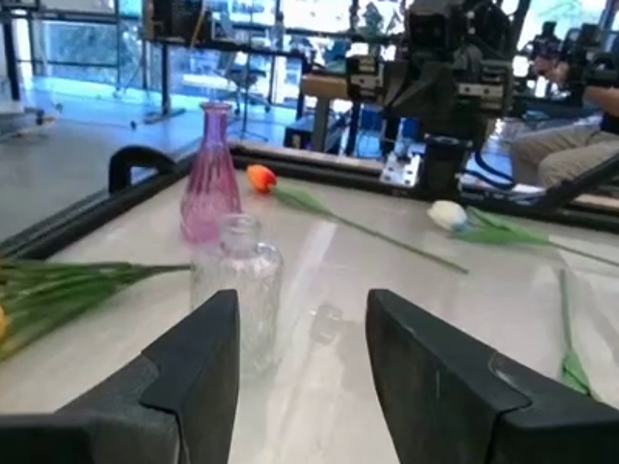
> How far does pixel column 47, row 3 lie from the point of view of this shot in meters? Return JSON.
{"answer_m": 4.0}
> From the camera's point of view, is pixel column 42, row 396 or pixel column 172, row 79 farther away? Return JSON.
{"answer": "pixel column 172, row 79"}
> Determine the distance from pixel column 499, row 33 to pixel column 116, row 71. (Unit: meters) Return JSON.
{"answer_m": 4.2}
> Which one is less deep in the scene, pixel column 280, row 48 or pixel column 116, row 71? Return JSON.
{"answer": "pixel column 280, row 48"}
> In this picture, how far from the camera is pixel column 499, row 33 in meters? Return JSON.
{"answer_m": 0.6}
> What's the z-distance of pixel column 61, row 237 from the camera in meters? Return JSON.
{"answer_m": 0.5}
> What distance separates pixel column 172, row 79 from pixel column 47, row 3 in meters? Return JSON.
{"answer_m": 1.3}
